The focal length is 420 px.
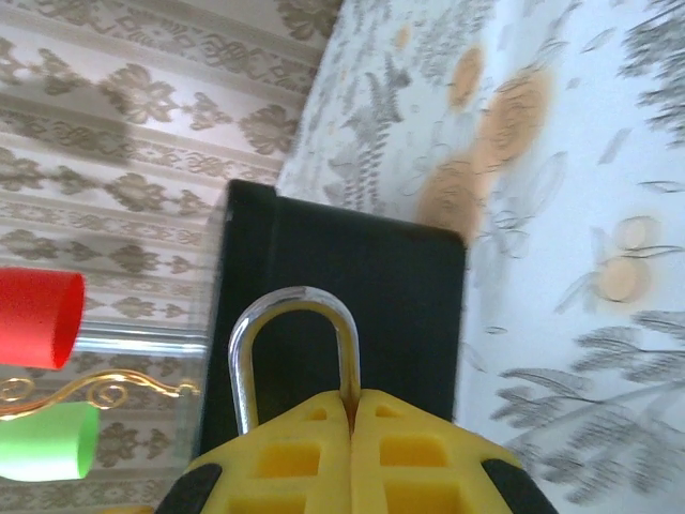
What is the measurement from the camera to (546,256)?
0.387 feet

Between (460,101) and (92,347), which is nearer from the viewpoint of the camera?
(460,101)

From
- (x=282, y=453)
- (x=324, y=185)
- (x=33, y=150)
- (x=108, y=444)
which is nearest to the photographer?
(x=282, y=453)

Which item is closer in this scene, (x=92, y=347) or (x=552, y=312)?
(x=552, y=312)

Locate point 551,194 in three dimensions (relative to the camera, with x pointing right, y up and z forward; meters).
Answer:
(0.059, 0.018, 0.119)

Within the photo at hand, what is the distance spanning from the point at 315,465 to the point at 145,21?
41.4cm

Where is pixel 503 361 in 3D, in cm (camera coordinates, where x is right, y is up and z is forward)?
(4.8, -3.2, 12.7)

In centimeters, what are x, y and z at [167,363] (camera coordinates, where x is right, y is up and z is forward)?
(-33.6, -20.1, 78.4)

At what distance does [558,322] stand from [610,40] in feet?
0.249

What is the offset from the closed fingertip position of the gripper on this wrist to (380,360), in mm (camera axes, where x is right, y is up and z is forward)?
(10, 2, 42)

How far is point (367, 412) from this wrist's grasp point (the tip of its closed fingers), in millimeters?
15

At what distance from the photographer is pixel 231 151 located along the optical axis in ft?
1.577

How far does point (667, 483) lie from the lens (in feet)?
0.270

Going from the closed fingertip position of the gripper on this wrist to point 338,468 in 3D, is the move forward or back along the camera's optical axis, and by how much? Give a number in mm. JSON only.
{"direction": "back", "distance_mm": 31}

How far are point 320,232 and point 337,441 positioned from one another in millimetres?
72

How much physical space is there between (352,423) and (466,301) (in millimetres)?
83

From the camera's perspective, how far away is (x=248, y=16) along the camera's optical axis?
14.42 inches

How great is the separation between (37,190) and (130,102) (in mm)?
190

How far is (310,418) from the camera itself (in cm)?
8.0

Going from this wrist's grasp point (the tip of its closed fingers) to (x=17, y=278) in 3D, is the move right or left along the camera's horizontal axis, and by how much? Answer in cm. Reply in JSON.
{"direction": "left", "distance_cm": 26.8}

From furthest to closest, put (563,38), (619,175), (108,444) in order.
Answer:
(108,444) > (563,38) > (619,175)

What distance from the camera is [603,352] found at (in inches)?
3.87

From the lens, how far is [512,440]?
0.120m

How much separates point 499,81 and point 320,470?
140 mm

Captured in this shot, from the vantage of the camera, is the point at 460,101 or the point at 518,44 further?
the point at 460,101

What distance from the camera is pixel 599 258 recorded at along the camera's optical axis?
10.3 cm

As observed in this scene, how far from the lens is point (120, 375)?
1.439 ft
